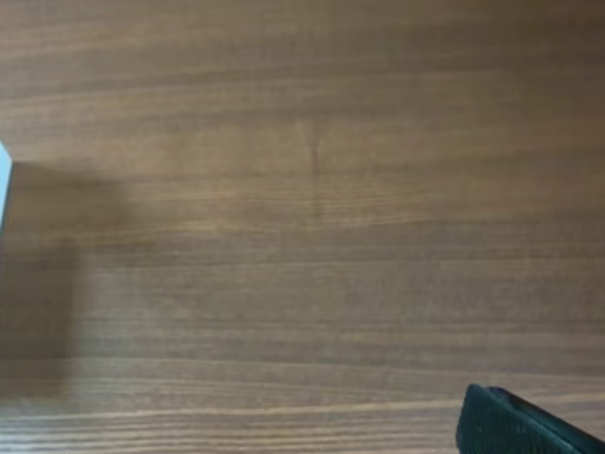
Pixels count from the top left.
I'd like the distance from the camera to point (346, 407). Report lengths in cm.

The camera is 34.3 centimetres from point (346, 407).

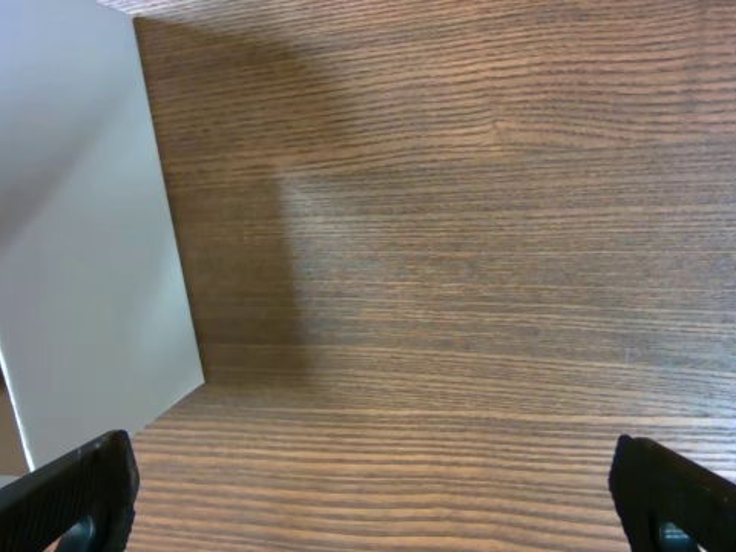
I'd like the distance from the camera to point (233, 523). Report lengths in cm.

The camera is 29.1 centimetres from point (233, 523).

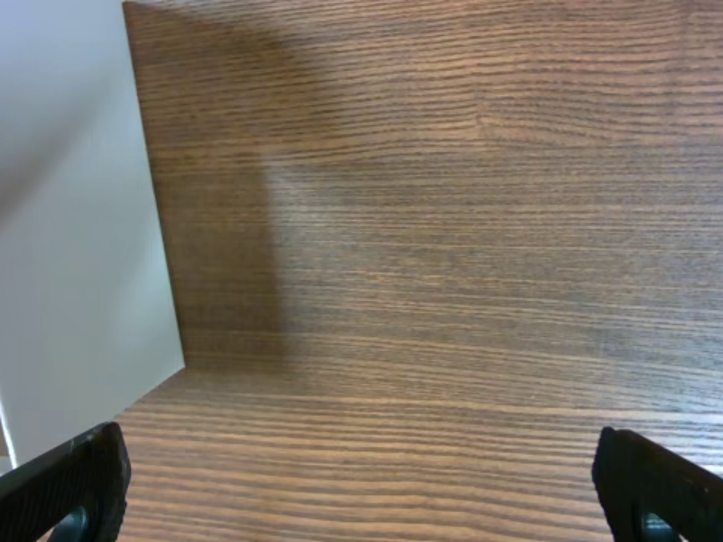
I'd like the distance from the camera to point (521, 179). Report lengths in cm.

The camera is 20.7 centimetres from point (521, 179).

